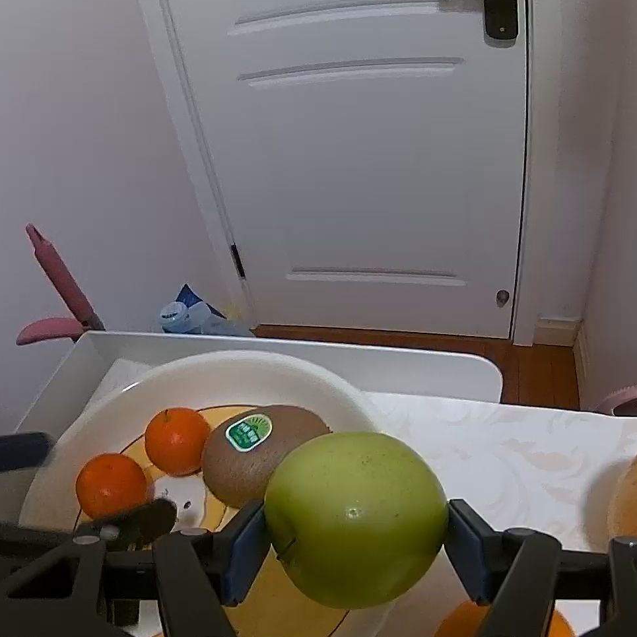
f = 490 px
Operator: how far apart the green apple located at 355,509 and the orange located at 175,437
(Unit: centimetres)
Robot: Roughly 15.6 centimeters.
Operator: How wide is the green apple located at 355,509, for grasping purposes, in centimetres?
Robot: Roughly 4.5 centimeters.
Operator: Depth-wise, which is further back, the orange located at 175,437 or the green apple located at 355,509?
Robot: The orange.
